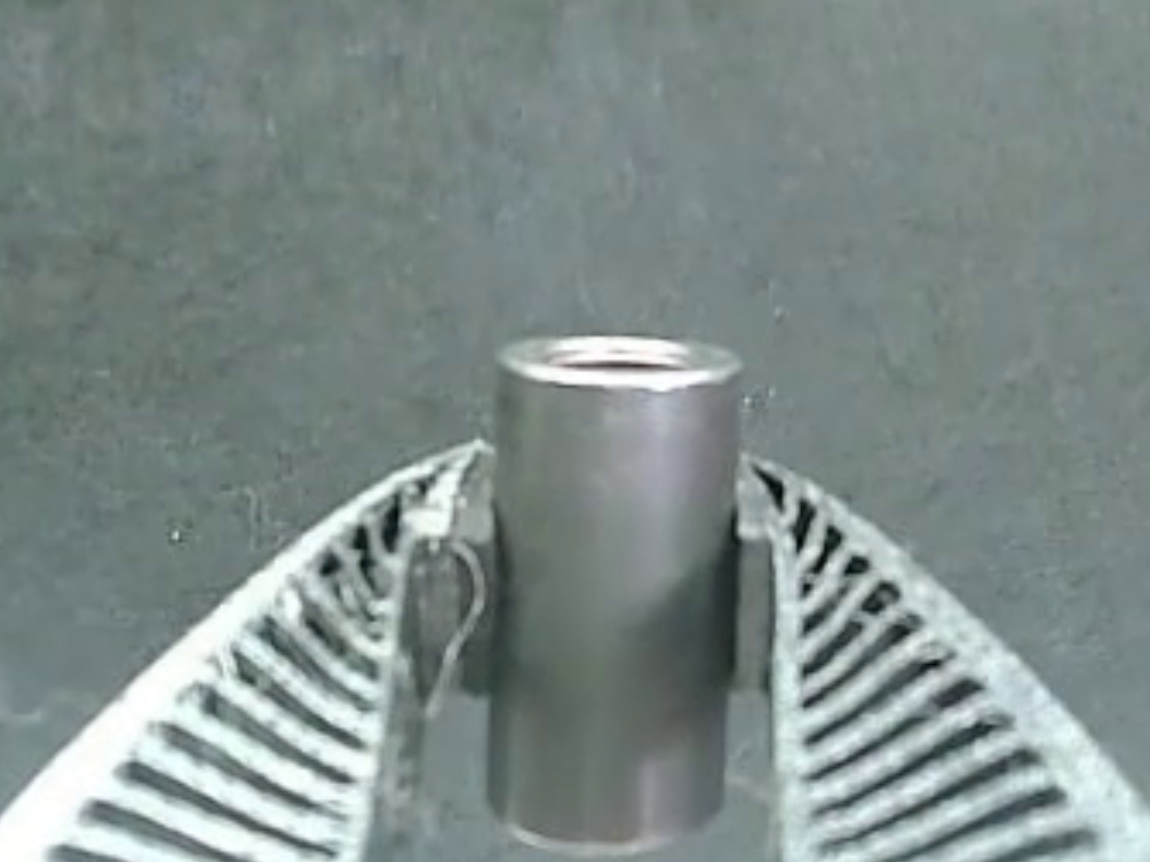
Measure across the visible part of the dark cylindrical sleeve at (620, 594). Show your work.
True size: about 1.9 cm
Edges: (495, 588), (739, 601)
Size in the image = sqrt((739 - 495)^2 + (601 - 588)^2) = 244 px
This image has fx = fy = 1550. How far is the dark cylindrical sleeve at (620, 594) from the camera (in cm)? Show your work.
Depth = focal length * true size / size in the image = 1550 * 1.9 / 244 = 12.1 cm
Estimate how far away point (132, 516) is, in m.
0.281
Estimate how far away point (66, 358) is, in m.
0.291
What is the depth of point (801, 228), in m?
0.321
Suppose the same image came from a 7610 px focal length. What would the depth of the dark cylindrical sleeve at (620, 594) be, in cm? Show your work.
Depth = focal length * true size / size in the image = 7610 * 1.9 / 244 = 59.3 cm
